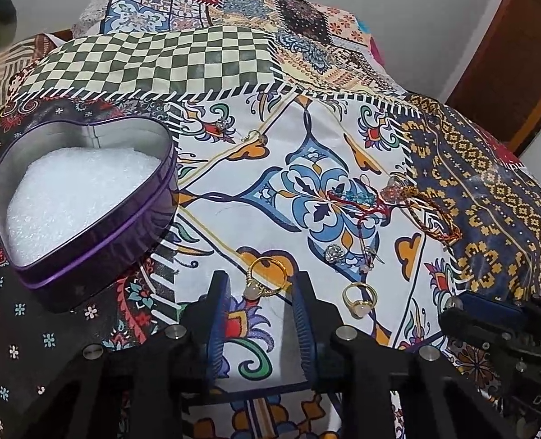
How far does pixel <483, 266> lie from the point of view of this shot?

17.0 centimeters

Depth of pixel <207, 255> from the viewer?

13.0 centimeters

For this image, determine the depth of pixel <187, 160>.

16.6 centimeters

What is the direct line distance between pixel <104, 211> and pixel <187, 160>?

7.8 centimeters

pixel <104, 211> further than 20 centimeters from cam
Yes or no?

no

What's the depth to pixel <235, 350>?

10.4 centimeters

